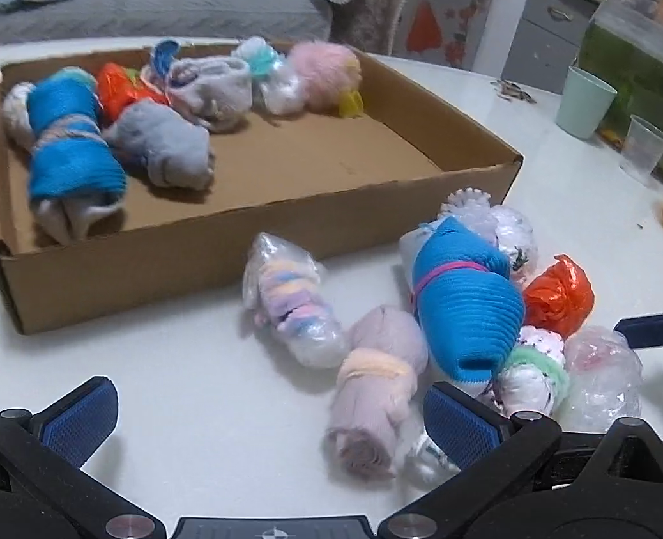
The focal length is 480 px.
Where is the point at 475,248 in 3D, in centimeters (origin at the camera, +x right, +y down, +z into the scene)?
(6.9, -1.0, 22.0)

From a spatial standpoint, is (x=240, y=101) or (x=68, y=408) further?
(x=240, y=101)

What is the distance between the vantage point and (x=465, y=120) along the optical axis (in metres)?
0.344

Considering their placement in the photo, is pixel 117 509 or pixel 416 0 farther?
pixel 416 0

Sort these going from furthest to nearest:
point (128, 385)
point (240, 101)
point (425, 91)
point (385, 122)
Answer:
point (385, 122) → point (425, 91) → point (240, 101) → point (128, 385)

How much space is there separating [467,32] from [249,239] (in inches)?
69.54

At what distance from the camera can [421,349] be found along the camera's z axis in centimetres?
18.2

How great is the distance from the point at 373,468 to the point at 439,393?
0.055 meters

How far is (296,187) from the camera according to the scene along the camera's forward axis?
0.301m

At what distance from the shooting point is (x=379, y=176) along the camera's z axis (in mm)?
338

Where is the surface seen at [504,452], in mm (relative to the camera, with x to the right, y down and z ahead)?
(35, 35, 84)

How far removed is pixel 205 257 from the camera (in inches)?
8.03

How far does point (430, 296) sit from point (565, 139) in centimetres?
48.3

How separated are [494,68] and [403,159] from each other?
1553 millimetres

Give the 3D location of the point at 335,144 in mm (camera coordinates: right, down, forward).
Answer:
(4, -96, 358)

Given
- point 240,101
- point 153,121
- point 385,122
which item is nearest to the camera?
point 153,121

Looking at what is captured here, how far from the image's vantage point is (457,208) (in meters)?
0.262

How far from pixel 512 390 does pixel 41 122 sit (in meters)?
0.253

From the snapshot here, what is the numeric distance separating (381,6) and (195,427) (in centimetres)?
137.9

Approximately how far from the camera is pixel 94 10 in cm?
95.7

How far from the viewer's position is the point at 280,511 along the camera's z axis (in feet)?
0.501

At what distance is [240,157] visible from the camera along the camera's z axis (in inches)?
12.31

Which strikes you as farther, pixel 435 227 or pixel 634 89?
pixel 634 89
